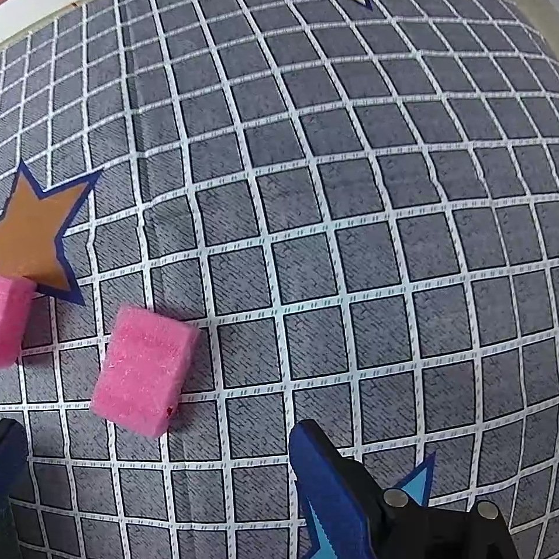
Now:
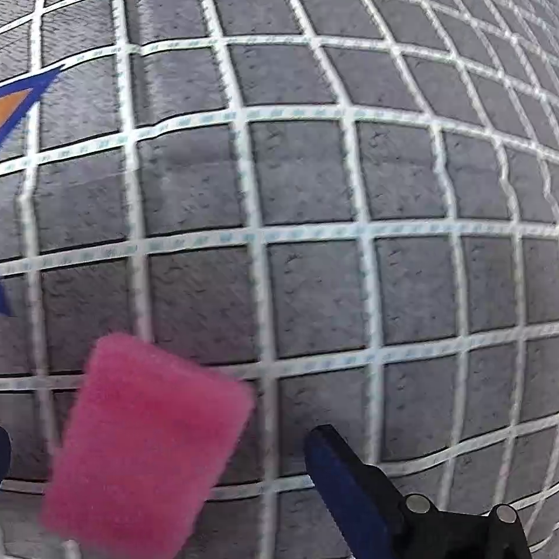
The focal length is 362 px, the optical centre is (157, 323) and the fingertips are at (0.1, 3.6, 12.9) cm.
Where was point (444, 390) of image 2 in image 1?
[331, 330]
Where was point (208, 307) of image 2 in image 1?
[178, 291]
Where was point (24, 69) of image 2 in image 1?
[83, 169]
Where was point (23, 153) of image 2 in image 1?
[88, 220]
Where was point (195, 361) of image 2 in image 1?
[172, 319]
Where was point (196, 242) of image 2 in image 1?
[172, 259]
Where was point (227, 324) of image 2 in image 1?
[188, 299]
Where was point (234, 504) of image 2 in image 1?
[199, 405]
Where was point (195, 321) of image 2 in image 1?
[172, 299]
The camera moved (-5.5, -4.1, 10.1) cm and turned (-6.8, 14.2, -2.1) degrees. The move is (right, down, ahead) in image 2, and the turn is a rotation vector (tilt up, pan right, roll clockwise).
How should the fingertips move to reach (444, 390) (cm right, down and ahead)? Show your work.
In image 1: (331, 330)
Lens distortion: too large to triangulate
Depth ~ 10.1 cm
Right of the camera ~ 10.6 cm
Down from the camera ~ 2.5 cm
Offset = (right, down, depth) - fingertips = (10.6, 2.5, 10.1) - (0.1, 3.6, 12.9) = (10.5, -1.1, -2.8) cm
If I closed now, would that point be between the fingertips? no
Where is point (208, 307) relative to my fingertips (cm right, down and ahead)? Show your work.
In image 1: (178, 291)
Lens distortion: small
Without the rotation = (178, 291) rotated by (6.8, -14.2, 2.1) degrees = (89, 245)
Shift in x = 89 - 208 = -119 px
Pixels from centre = 89 - 157 = -68 px
Depth = (focal length * move right - pixels from centre * move ahead) / shift = (362 * (-5.5) - (-68) * 10.1) / (-119) = (-1991 - (-686.8)) / (-119) = -1304.2 / (-119) = 11.0 cm
Right of the camera = (x - centre x) * depth / focal length = (208 - 157) * 11.0 / 362 = 1.5 cm
Down from the camera = (y - centre y) * depth / focal length = (307 - 323) * 11.0 / 362 = -0.5 cm
Offset = (right, down, depth) - fingertips = (1.5, -0.5, 11.0) - (0.1, 3.6, 12.9) = (1.4, -4.1, -1.9) cm
If I closed now, would that point be between the fingertips? no
